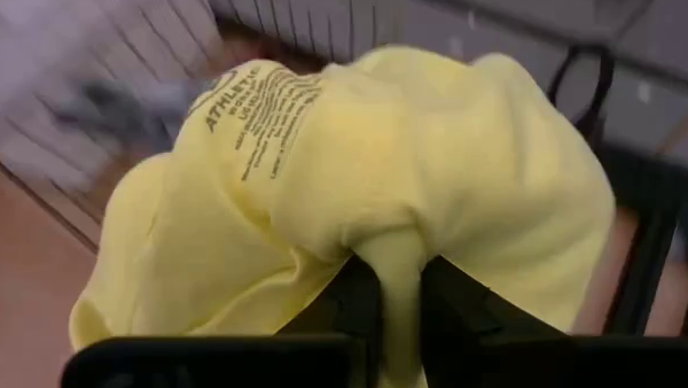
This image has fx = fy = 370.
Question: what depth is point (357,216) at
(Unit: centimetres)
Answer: 7.3 cm

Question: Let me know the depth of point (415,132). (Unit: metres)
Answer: 0.078 m

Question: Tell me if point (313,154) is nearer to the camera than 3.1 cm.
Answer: no

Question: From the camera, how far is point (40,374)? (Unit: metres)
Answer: 0.337 m

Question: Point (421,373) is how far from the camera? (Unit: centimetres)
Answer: 8.7 cm

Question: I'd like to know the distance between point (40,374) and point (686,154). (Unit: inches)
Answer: 25.1 in

